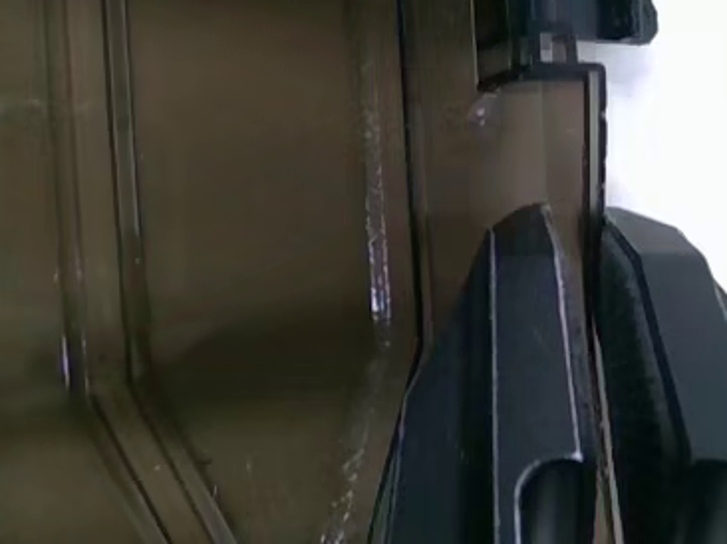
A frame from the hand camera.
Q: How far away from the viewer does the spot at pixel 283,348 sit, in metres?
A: 0.095m
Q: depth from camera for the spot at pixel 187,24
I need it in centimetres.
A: 9.0cm
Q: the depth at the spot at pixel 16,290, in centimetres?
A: 8.4cm
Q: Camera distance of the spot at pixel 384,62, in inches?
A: 3.9in
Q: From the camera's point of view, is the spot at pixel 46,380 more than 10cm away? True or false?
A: False
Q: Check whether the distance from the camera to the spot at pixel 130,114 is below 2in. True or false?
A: False
